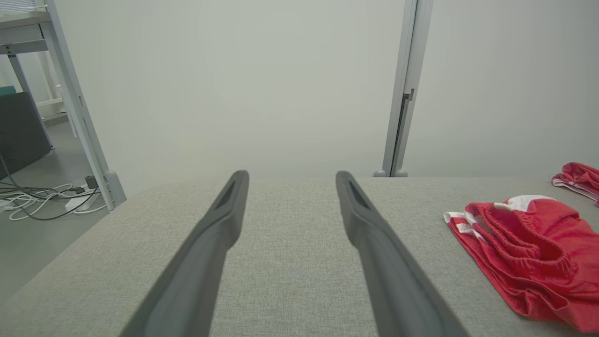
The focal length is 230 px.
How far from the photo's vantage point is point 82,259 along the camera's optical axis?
11.63 inches

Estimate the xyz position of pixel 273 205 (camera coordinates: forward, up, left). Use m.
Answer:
(0.383, -0.073, 0.040)

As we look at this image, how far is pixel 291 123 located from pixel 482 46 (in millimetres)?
568

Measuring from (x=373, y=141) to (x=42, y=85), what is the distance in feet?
11.80

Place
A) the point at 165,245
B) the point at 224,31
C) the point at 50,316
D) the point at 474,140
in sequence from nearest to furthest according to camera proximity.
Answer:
1. the point at 50,316
2. the point at 165,245
3. the point at 224,31
4. the point at 474,140

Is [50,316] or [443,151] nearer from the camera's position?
[50,316]

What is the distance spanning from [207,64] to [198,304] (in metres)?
0.73

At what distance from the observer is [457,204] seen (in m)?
0.36

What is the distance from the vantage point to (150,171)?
0.83 metres

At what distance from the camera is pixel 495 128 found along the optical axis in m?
0.69

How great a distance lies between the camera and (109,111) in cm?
74.6

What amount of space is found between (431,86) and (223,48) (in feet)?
1.98

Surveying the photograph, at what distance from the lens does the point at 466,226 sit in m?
0.29

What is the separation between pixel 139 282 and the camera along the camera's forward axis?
0.26 m

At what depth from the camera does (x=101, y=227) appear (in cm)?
37.0

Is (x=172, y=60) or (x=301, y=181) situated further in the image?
(x=172, y=60)

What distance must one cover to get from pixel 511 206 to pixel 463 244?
0.235ft

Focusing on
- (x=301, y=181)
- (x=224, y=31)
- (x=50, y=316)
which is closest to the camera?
(x=50, y=316)

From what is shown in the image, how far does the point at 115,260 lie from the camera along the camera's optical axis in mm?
289

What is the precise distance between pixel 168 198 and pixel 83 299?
217 mm

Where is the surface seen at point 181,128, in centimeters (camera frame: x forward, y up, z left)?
(75.5, 11.0, 38.6)

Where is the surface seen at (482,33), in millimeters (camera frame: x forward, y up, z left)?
(587, 340, -490)

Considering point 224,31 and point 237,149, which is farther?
point 237,149
